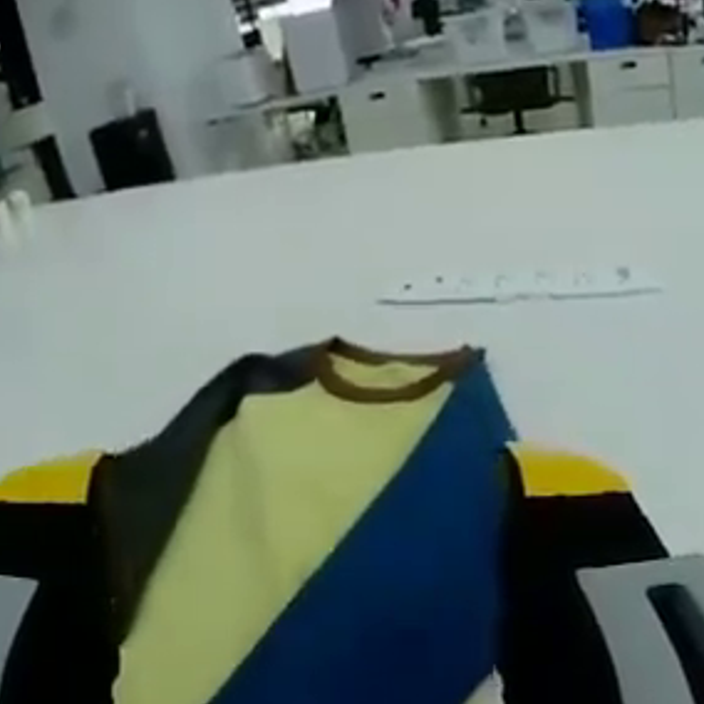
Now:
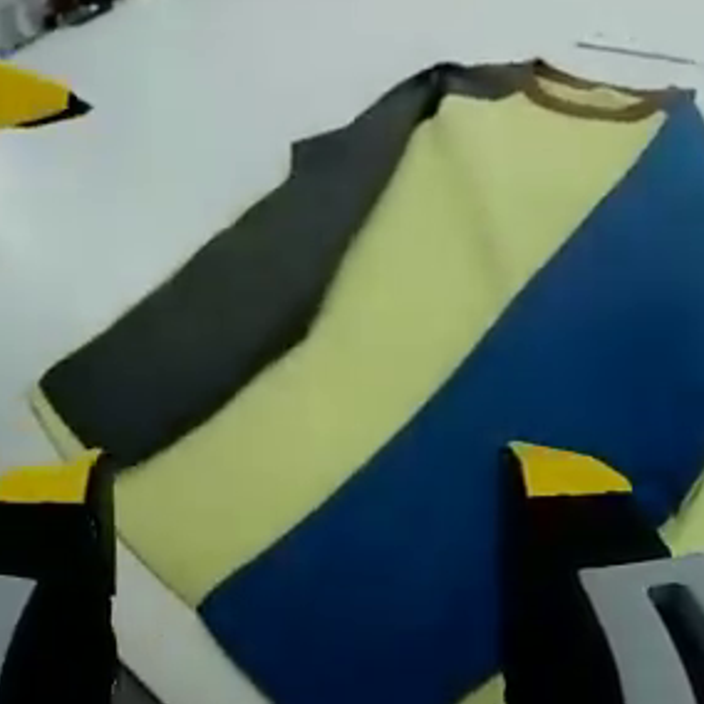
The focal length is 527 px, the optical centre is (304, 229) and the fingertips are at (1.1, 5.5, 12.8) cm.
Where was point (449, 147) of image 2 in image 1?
[245, 451]
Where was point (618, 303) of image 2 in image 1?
[373, 607]
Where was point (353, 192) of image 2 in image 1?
[158, 508]
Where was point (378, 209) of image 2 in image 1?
[179, 525]
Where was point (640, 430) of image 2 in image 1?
out of view
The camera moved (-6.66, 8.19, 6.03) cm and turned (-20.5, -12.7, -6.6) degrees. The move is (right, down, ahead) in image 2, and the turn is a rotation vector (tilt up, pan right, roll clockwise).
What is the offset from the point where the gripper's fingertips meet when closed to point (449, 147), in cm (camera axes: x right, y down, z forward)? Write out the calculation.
In image 1: (245, 451)
Lens distortion: too large to triangulate
Estimated depth ≈ 33.5 cm
Right of the camera ≈ 9.6 cm
Down from the camera ≈ -5.4 cm
From the fingertips = (right, down, depth) − fingertips = (9.6, -5.4, 33.5) − (1.1, 5.5, 12.8) = (8.5, -10.9, 20.7) cm
Would the fingertips close on that exact spot? no
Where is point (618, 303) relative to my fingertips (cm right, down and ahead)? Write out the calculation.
In image 1: (373, 607)
Lens distortion: too large to triangulate
Estimated depth ≈ 20.0 cm
Right of the camera ≈ 13.8 cm
Down from the camera ≈ 3.3 cm
From the fingertips = (right, down, depth) − fingertips = (13.8, 3.3, 20.0) − (1.1, 5.5, 12.8) = (12.7, -2.2, 7.2) cm
Would the fingertips close on that exact spot? no
